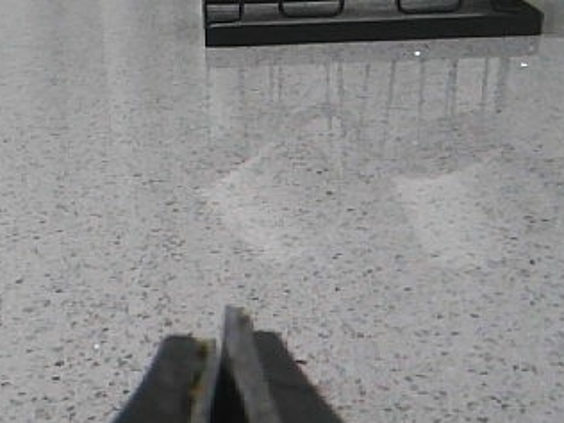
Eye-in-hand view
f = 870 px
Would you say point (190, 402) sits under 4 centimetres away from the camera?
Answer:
no
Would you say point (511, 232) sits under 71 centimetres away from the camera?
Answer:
yes
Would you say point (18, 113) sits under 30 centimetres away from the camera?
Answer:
no
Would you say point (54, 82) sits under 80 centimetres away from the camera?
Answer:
yes
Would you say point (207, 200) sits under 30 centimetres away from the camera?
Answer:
no
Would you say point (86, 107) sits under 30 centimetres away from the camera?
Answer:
no
